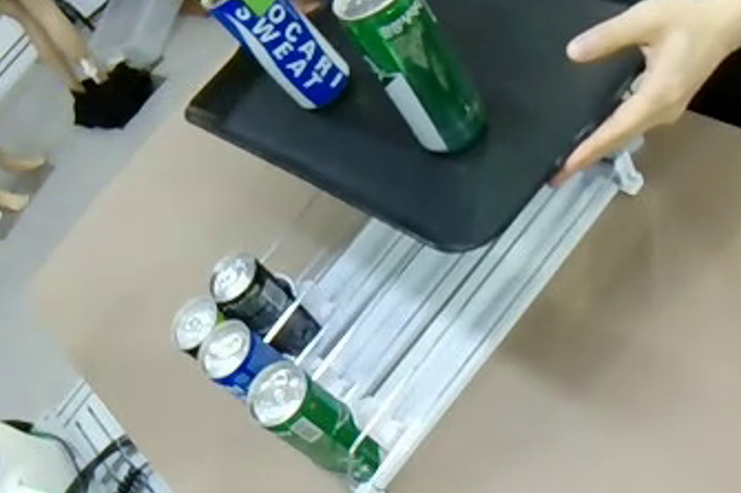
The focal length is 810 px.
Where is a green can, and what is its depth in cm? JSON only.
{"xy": [381, 7], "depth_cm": 47.3}
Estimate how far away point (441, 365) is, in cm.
70.1
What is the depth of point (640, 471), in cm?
58.5
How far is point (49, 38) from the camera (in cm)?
281.4
